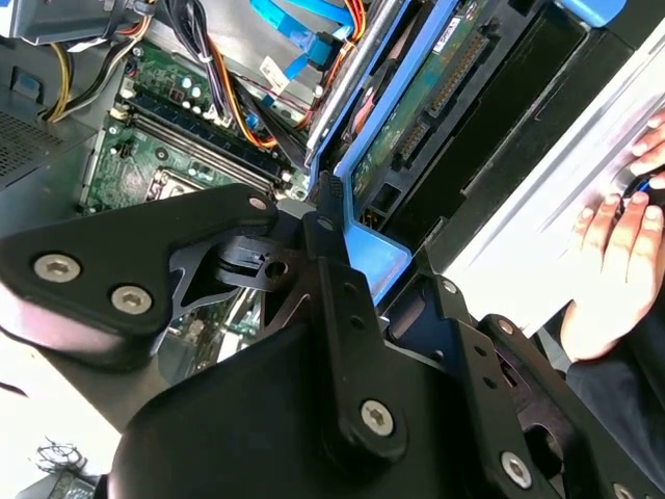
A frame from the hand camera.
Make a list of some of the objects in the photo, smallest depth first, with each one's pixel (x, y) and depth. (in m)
1. green motherboard: [399, 132], 0.132 m
2. green motherboard: [137, 158], 0.370 m

